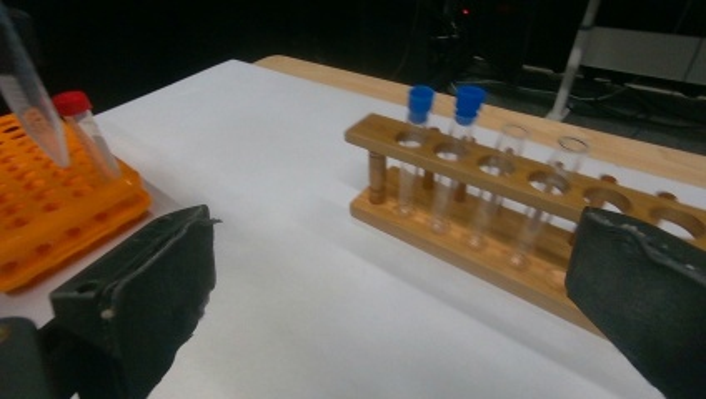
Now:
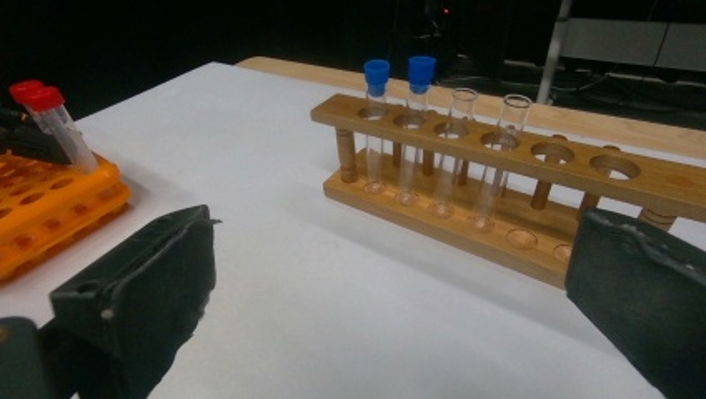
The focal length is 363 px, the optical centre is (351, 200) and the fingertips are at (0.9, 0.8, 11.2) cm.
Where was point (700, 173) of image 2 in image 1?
out of view
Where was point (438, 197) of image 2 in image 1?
[473, 227]
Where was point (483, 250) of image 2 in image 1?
[520, 289]
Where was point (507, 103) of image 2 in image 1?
[562, 144]
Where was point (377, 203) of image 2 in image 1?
[406, 229]
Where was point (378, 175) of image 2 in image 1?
[409, 198]
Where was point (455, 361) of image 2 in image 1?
out of view
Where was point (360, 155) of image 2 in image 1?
[389, 174]
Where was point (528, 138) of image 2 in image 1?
[579, 181]
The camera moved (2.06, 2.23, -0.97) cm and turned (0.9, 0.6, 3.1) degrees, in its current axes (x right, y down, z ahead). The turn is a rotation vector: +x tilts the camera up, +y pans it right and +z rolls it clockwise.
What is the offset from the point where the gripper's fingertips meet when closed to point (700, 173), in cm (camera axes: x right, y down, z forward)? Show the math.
In image 1: out of view, so can't triangulate
Depth by eye: about 17.7 cm
Right of the camera: about 17.2 cm
Down from the camera: about -1.3 cm
Offset = (right, down, depth) - fingertips = (17.2, -1.3, 17.7) - (0.9, 0.8, 11.2) = (16.3, -2.1, 6.5) cm
Between the fingers? no
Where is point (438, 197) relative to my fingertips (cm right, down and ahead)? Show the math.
In image 1: (473, 227)
Lens distortion: small
With the camera's turn undone = (473, 227) rotated by (-0.9, -0.6, -3.1) degrees = (470, 226)
Disparity in x = 470 - 438 = 32 px
Pixels from centre = 470 - 351 = 119 px
Depth = (focal length * move right - pixels from centre * move ahead) / disparity = (363 * 2.06 - 119 * (-0.97)) / 32 = (747.78 - (-115.43)) / 32 = 863.21 / 32 = 27.0 cm
Right of the camera = (x - centre x) * depth / focal length = (438 - 351) * 27.0 / 363 = 6.5 cm
Down from the camera = (y - centre y) * depth / focal length = (197 - 200) * 27.0 / 363 = -0.2 cm
Offset = (right, down, depth) - fingertips = (6.5, -0.2, 27.0) - (0.9, 0.8, 11.2) = (5.6, -1.0, 15.8) cm
Between the fingers? no
